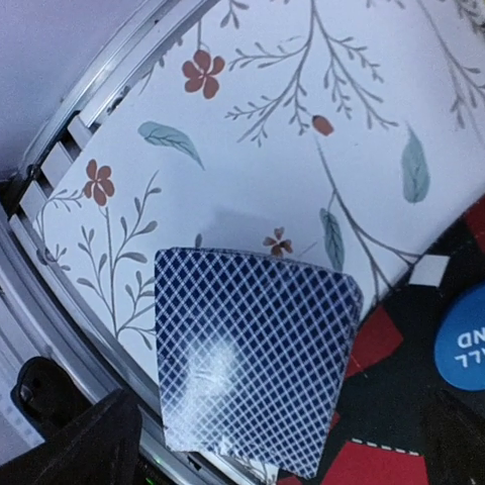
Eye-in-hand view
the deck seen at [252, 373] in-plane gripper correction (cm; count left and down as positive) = 0.9, -0.2
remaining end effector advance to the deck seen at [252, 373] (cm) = 1.5
